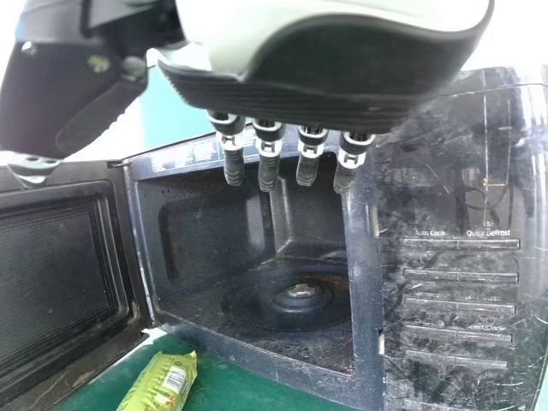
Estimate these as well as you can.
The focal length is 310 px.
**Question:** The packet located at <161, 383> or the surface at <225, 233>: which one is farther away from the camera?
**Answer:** the surface at <225, 233>

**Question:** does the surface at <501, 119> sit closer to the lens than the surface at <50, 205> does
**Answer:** yep

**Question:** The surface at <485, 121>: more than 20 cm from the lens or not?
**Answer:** nope

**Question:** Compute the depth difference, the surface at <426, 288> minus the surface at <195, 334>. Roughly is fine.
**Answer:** -20 cm

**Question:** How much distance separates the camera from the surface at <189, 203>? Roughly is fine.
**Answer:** 48 cm

